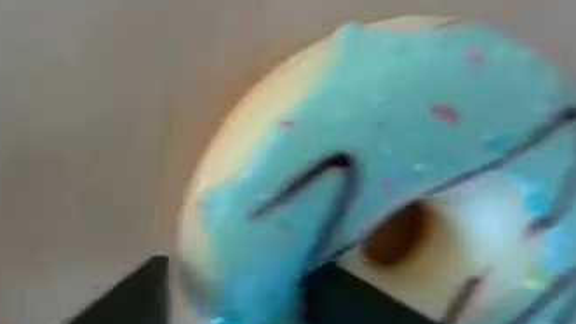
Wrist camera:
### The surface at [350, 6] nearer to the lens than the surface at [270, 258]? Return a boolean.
False

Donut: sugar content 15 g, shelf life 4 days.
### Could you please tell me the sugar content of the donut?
15 g

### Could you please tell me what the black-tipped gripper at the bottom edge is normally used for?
Grasping and holding objects

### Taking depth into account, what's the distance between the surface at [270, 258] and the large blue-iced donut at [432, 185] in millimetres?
Approx. 31 millimetres.

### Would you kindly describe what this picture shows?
A blurry close-up shows a donut with light blue icing, dark drizzled lines and colourful sprinkles on a plain surface, with dark gripper tips at the bottom edge.

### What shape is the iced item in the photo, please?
It is a round ring with a hole in the middle.

